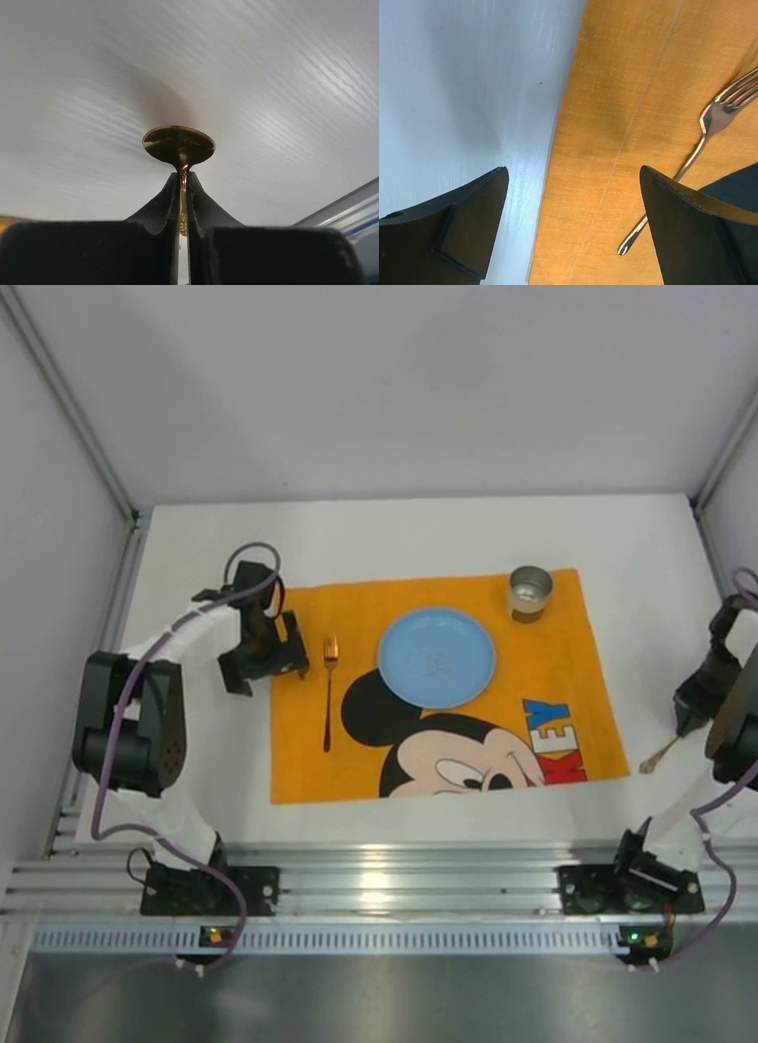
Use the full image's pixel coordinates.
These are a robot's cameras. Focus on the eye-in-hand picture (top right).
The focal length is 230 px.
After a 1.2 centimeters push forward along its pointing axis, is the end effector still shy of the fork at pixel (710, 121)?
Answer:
yes
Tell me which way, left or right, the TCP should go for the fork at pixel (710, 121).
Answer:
right
